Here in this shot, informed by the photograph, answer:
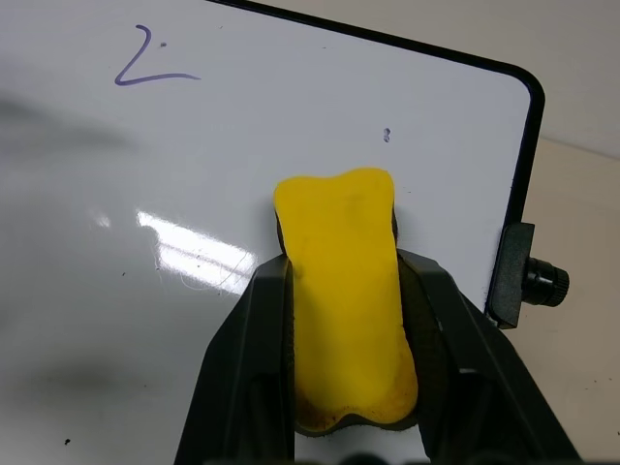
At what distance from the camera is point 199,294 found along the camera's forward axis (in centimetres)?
12.4

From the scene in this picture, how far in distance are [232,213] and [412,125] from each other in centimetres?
7.4

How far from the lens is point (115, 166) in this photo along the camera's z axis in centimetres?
13.9

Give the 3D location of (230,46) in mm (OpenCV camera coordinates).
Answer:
(-31, -77, 156)

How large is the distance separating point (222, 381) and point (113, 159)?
0.109 metres

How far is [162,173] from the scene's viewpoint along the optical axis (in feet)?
0.452

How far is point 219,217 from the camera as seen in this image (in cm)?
13.2

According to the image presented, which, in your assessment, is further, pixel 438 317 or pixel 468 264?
pixel 468 264

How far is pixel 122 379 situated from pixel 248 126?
3.74 inches

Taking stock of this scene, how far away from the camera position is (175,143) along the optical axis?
0.142 meters

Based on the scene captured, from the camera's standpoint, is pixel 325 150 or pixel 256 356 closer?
pixel 256 356

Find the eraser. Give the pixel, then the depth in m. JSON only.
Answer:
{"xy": [344, 299], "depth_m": 0.092}

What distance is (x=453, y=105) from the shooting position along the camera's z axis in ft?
0.476

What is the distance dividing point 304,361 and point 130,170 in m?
0.097

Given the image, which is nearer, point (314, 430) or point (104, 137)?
point (314, 430)

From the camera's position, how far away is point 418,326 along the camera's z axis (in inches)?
3.14

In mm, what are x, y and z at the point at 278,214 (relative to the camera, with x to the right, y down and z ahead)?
(-7, -5, 107)

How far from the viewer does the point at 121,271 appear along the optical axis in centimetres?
12.6
